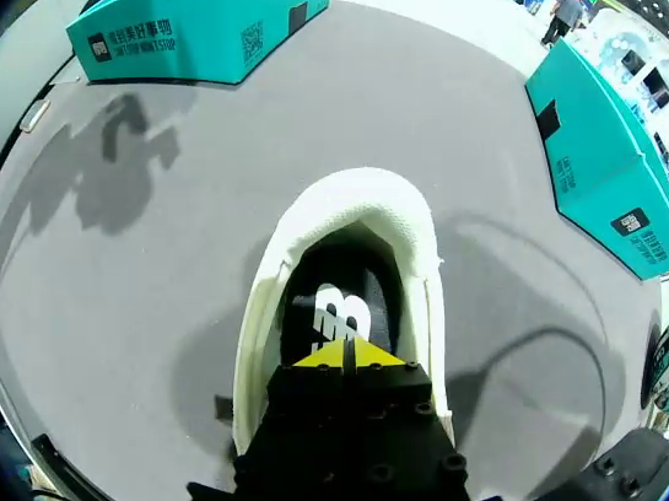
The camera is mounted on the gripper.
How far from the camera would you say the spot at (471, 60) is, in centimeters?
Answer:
30.7 centimeters.
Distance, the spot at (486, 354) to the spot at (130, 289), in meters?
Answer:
0.291 meters.
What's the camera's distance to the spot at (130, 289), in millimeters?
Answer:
161 millimeters.
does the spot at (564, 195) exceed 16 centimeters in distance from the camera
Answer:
Yes.
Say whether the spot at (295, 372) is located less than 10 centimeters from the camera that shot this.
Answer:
Yes.
